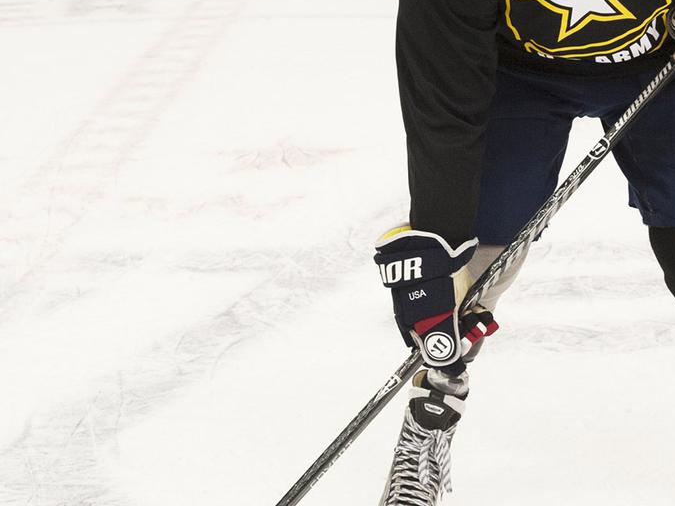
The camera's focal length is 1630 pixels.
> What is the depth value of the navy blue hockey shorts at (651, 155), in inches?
120.3
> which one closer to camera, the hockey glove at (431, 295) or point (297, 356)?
hockey glove at (431, 295)
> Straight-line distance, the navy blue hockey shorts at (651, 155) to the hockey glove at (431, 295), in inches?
19.5
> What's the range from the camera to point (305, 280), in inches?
161.7
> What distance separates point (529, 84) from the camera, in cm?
311.3
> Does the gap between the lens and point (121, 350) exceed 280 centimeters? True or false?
True.
